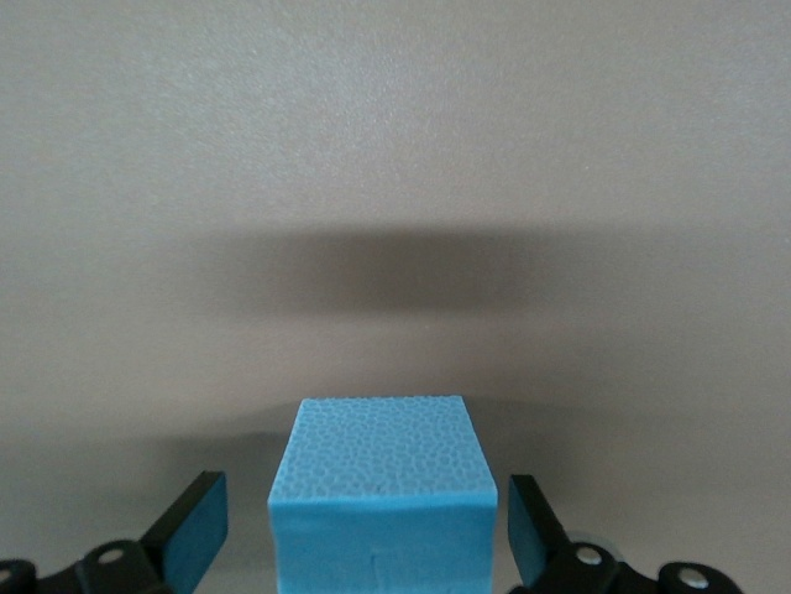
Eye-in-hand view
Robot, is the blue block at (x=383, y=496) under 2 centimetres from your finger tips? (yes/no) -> No.
